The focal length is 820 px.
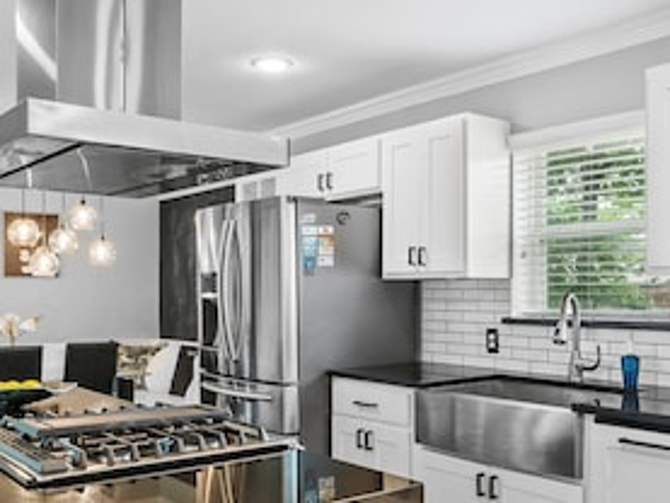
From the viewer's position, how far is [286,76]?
4.46 m

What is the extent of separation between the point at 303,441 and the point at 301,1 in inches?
81.1

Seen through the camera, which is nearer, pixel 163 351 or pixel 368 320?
pixel 368 320

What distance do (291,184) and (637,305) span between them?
2.34 meters

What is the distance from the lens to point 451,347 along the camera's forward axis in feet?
14.5

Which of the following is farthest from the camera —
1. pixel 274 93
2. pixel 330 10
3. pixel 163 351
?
pixel 163 351

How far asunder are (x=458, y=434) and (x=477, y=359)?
36.7 inches

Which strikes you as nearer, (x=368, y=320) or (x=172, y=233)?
(x=368, y=320)

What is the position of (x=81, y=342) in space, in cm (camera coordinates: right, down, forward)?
(-198, 72, 658)

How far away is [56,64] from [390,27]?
177 cm

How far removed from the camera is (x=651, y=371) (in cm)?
336

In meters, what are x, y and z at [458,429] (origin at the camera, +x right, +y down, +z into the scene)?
(0.51, 0.74, 3.35)

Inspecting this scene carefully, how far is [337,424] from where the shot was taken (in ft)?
13.3

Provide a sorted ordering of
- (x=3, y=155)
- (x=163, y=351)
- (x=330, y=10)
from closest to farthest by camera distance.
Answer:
(x=3, y=155) < (x=330, y=10) < (x=163, y=351)

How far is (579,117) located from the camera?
3753mm

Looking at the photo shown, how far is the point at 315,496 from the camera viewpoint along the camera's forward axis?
5.01ft

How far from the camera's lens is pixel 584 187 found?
148 inches

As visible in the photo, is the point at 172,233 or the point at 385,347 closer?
the point at 385,347

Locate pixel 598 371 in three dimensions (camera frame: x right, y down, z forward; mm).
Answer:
(1177, 535, 3569)

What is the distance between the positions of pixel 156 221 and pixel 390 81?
130 inches

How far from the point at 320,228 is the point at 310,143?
5.28ft

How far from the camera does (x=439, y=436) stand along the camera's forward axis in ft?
11.3

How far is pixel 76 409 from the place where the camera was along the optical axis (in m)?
2.64
